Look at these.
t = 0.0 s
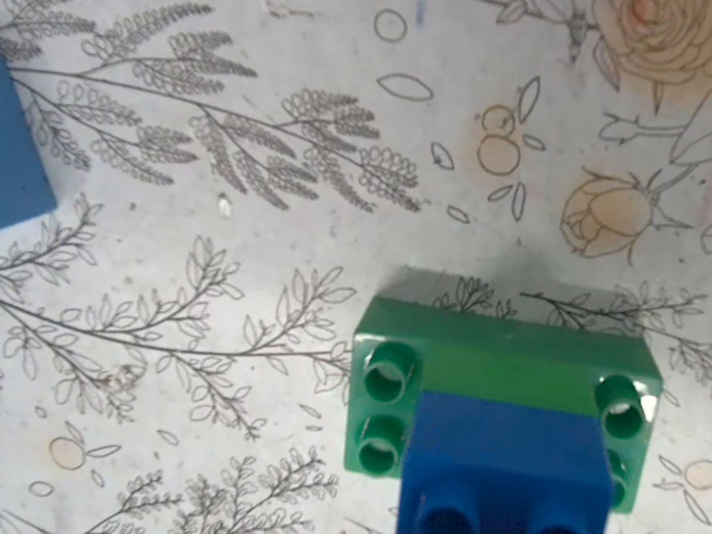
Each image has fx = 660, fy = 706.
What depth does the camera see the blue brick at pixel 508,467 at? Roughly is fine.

9 cm.

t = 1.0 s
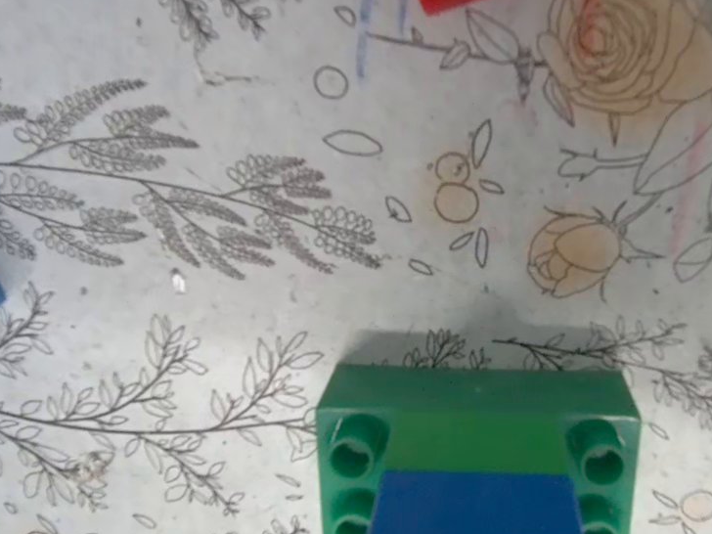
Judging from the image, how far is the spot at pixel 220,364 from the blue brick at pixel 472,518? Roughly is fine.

8 cm.

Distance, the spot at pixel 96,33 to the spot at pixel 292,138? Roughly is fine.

4 cm.

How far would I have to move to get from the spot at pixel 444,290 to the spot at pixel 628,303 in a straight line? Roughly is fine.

4 cm.

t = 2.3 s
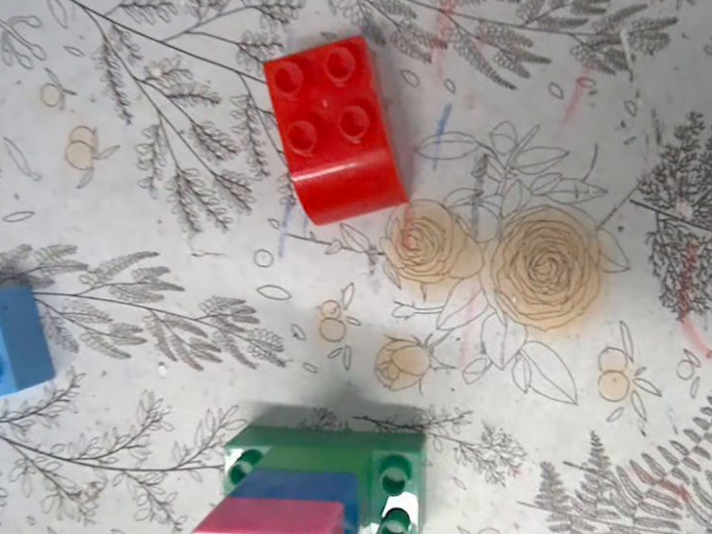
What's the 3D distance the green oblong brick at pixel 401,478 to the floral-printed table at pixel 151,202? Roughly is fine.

12 cm.

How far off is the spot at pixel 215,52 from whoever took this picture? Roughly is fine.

23 cm.

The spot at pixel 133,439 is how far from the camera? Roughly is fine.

25 cm.

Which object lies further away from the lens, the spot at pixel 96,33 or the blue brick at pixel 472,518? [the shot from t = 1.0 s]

The spot at pixel 96,33.

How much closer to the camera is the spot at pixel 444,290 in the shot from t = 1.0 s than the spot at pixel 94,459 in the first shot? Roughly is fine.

4 cm.

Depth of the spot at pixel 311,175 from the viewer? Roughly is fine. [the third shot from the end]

15 cm.

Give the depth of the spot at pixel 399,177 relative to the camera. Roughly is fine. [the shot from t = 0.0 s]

14 cm.

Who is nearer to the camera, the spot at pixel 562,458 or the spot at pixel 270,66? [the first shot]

The spot at pixel 562,458.

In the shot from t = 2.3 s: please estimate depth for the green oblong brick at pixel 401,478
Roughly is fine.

21 cm.

